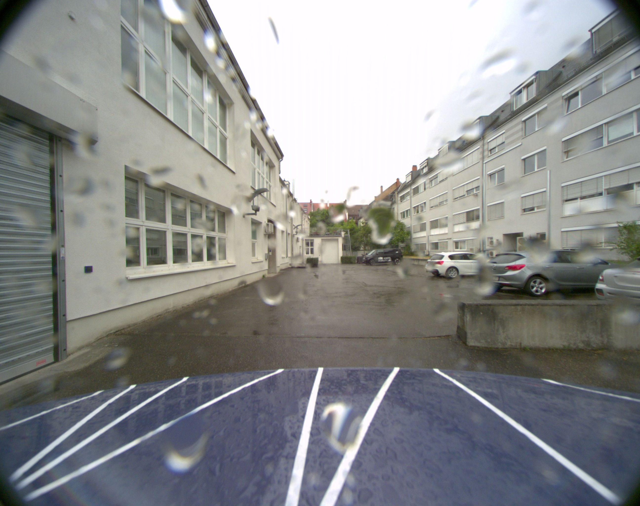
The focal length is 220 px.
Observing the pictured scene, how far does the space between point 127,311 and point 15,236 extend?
2.00 meters

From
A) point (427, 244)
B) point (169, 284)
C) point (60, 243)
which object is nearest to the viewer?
point (60, 243)

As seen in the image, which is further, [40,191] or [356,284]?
[356,284]

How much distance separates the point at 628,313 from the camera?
10.7 feet

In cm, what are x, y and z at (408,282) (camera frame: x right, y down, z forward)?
(458, 140, 1185)

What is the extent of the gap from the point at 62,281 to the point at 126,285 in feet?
3.82

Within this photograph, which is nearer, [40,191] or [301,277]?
[40,191]

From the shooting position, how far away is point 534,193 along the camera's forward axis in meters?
17.3

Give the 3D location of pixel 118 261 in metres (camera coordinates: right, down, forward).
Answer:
(-3.71, 0.10, 4.11)

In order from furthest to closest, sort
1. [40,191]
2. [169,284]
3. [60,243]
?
1. [169,284]
2. [60,243]
3. [40,191]

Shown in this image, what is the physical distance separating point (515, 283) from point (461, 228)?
21662 mm

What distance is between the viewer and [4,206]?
2708mm

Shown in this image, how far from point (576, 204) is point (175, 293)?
894 inches

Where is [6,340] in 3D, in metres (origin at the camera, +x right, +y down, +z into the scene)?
(-3.81, 1.02, 2.72)

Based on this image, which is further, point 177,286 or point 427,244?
point 427,244

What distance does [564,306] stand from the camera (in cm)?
660

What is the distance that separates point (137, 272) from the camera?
16.0 feet

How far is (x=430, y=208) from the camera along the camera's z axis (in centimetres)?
3221

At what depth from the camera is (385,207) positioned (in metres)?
45.7

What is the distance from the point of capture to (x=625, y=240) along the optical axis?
10664 millimetres

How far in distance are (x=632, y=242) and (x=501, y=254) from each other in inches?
383

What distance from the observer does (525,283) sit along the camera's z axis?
7.01 meters

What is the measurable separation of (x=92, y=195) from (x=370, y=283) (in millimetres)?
10532
